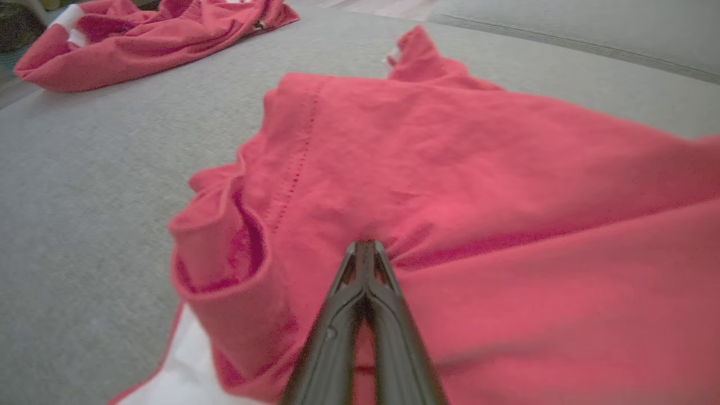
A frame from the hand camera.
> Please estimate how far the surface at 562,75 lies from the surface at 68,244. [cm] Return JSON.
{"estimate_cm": 34.3}
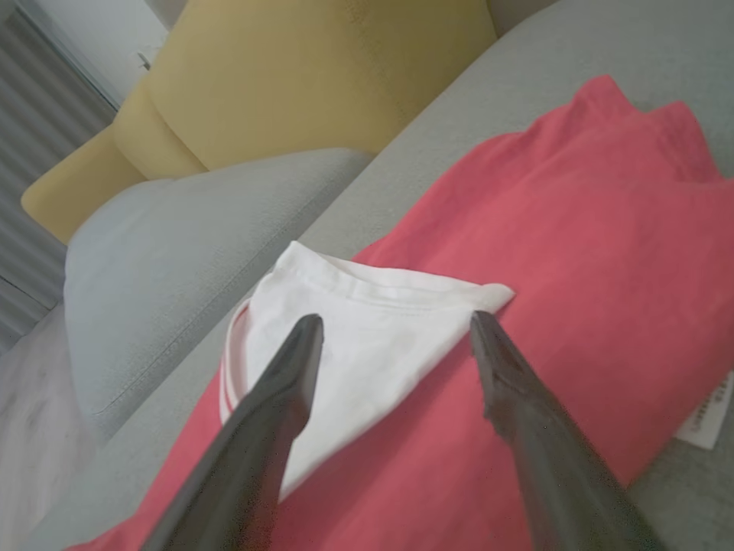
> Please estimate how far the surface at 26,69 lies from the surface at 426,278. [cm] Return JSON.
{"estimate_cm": 351.7}
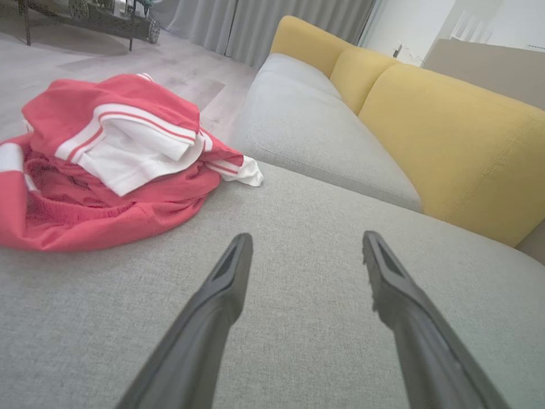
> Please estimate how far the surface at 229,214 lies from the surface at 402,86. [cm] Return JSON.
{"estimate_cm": 112.6}
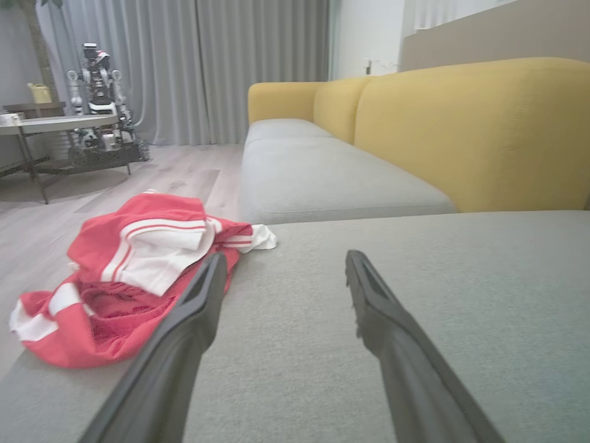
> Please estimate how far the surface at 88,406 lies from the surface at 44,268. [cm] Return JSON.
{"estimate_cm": 116.4}
